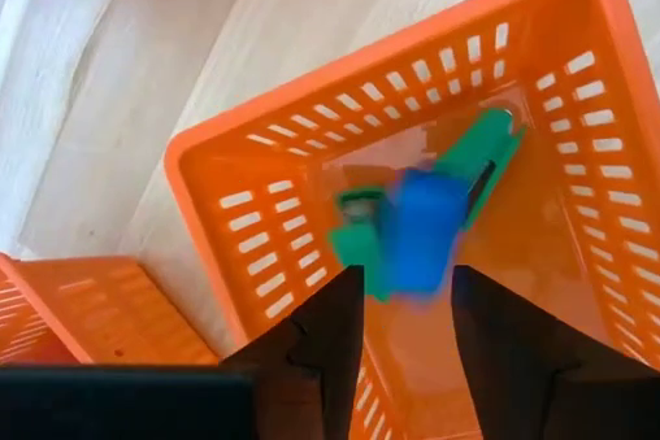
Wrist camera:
My camera shows the green stapler at pixel (483, 161); should I move up or down in this frame to point straight at it? Use a full sentence. Answer: From the wrist cam's viewpoint, getting the tool on the green stapler at pixel (483, 161) means going up.
how much further forward from the jaw tips to the green stapler at pixel (483, 161)
In inches, please. Use a full sentence. Answer: To be level with the green stapler at pixel (483, 161), the gripper must still advance 1.3 inches.
For the orange basket at pixel (598, 179), give the up-or-down offset from the gripper's boresight in the wrist image. In inches, please. Use a full sentence. Answer: Aligning the fingers with the orange basket at pixel (598, 179), as seen in the wrist camera, takes a vertical move of 0.9 inches up.
Does the green stapler at pixel (483, 161) lie on the left-hand or right-hand side of the gripper? Use a full sentence. Answer: Compared with the jaws, the green stapler at pixel (483, 161) is off to the right.
Where along the depth axis is the orange basket at pixel (598, 179), counting from the camera, in inches? Use a full sentence. Answer: From the lens, the orange basket at pixel (598, 179) is about 4.7 inches away.
Which way, and how far, should the hand shift sideways to be centered on the orange basket at pixel (598, 179), in inches? Use a full sentence. Answer: For the fingers to line up with the orange basket at pixel (598, 179), the hand should shift 2.2 inches to the right.
